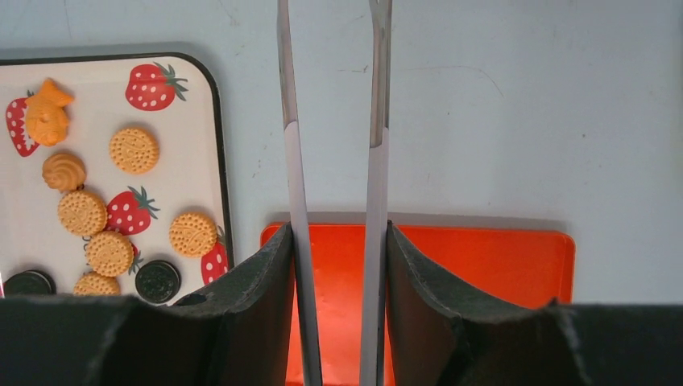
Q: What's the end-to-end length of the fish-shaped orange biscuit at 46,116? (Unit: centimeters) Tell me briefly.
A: Lengthwise, the fish-shaped orange biscuit at 46,116 comes in at around 6.3 centimeters.
